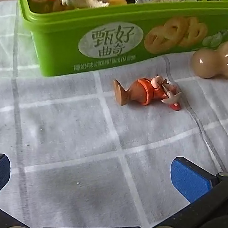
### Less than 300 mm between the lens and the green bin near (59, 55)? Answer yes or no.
Yes

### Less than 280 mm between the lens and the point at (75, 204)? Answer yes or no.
Yes

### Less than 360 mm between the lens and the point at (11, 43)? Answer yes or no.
Yes

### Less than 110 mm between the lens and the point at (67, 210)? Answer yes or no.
No

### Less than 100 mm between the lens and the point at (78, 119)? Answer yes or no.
No

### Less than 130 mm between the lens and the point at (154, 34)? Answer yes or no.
No

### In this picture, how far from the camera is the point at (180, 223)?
67 mm

